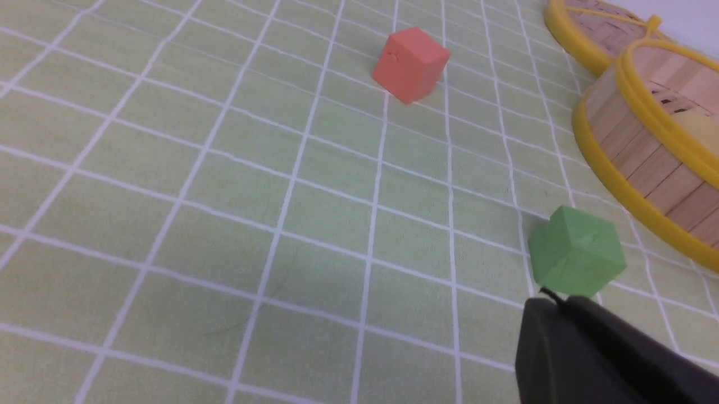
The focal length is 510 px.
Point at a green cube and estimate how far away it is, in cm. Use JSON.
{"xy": [575, 246], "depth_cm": 27.2}
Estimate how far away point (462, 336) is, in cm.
24.8
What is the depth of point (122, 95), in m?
0.271
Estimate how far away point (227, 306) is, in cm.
21.3
